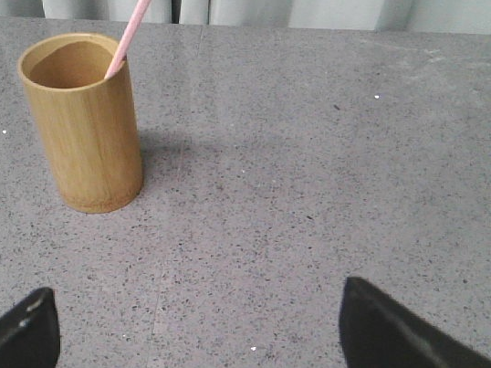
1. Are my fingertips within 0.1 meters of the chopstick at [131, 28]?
no
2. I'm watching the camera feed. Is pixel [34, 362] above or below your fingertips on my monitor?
below
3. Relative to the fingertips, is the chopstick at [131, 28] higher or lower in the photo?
higher
